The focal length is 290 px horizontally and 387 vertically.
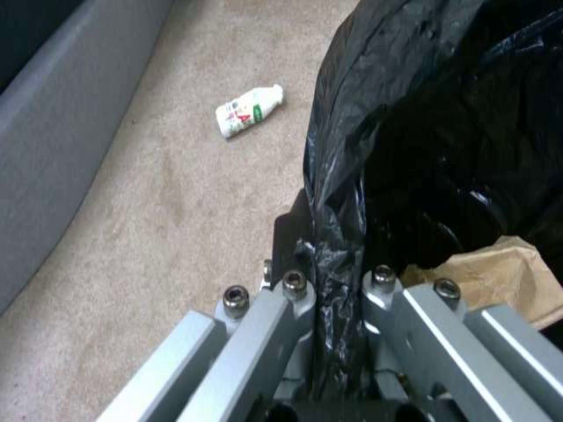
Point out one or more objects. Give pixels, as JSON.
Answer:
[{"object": "black bag", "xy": [422, 118]}]

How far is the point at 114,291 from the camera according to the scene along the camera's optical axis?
0.501 meters

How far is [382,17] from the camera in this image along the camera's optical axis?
114 mm

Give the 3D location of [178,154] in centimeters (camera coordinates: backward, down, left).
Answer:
(-62.5, -9.9, 22.3)

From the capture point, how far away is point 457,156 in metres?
0.237

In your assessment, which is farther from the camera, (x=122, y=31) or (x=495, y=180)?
(x=122, y=31)

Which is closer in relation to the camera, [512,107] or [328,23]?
[512,107]

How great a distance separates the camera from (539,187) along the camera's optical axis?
0.746 ft

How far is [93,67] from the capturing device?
0.589m

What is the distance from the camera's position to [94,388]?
1.415ft

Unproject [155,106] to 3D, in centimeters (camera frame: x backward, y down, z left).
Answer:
(-70.8, -20.1, 31.0)

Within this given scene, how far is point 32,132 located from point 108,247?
0.618ft

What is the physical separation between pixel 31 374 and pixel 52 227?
0.198 metres

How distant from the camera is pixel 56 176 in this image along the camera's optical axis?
1.753 ft

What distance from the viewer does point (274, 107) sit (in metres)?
0.643

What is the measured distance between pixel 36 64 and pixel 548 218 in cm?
72.1

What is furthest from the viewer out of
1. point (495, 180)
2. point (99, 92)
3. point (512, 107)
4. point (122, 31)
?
point (122, 31)

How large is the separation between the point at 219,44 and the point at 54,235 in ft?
1.727
